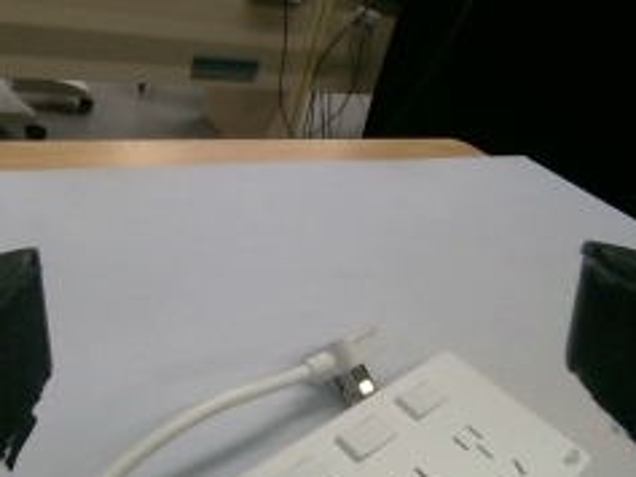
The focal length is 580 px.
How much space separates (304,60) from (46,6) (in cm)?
77.6

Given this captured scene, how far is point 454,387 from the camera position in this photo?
308 millimetres

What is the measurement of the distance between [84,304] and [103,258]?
4.9 cm

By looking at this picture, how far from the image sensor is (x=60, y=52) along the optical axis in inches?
54.68

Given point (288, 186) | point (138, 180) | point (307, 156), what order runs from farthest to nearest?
point (307, 156)
point (288, 186)
point (138, 180)

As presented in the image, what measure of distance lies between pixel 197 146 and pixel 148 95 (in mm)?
1970

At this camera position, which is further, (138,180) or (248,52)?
(248,52)

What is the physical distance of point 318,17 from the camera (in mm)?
1740

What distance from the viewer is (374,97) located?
5.569ft

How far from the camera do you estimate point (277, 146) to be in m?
0.654

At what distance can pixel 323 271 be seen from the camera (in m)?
0.416

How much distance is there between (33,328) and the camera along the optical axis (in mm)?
83

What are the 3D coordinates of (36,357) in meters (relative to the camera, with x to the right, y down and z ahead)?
(-0.043, 0.018, 0.084)

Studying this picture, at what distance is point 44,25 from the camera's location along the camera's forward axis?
4.367 feet

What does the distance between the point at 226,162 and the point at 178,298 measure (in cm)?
25.4

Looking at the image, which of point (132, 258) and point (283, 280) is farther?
point (283, 280)

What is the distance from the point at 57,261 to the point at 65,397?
111 millimetres

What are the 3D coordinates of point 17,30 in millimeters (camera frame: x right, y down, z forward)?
(-712, -495, 1301)

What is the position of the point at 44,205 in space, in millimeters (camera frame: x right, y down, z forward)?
(-192, -24, 389)

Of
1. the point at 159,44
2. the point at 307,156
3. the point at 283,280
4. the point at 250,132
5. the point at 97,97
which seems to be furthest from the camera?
the point at 97,97

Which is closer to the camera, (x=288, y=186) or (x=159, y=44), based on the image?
(x=288, y=186)

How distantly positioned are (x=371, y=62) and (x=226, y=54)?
542 millimetres

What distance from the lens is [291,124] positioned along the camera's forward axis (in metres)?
1.908
